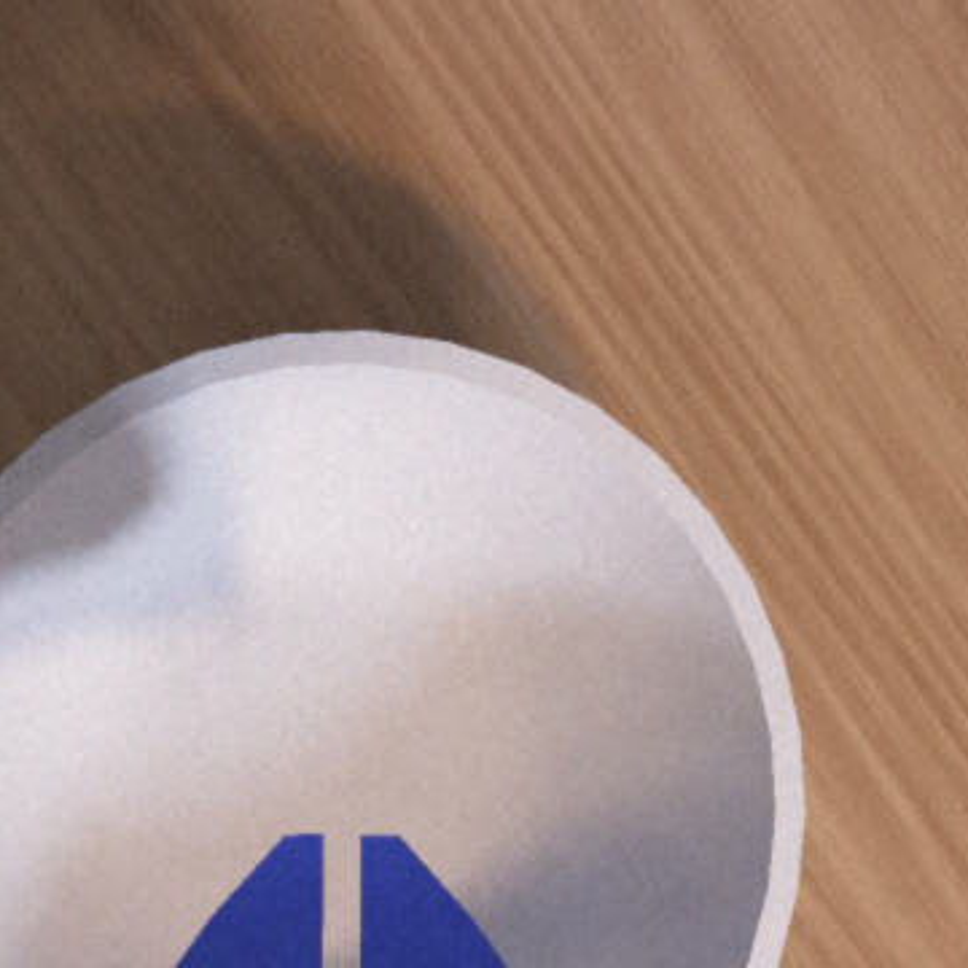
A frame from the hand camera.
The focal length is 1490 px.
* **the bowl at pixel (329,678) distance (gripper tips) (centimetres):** 3
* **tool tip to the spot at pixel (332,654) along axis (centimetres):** 3
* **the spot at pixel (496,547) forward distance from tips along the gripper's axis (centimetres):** 3
